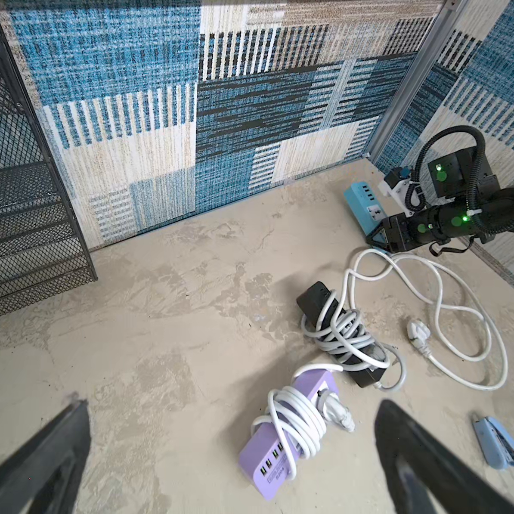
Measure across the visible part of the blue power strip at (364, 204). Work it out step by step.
True size ≈ 11.5 cm
Edges: (353, 183), (376, 226)
Size in the image = √((376 - 353)² + (226 - 183)²) = 49 px
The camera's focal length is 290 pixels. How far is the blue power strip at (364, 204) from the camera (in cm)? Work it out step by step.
Distance from the camera = focal length · true size / size in the image = 290 · 11.5 / 49 = 68.1 cm
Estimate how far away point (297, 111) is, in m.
0.587
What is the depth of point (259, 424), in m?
0.373
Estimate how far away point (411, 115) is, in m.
0.728
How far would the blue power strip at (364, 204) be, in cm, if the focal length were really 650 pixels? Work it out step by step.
Distance from the camera = focal length · true size / size in the image = 650 · 11.5 / 49 = 152.6 cm
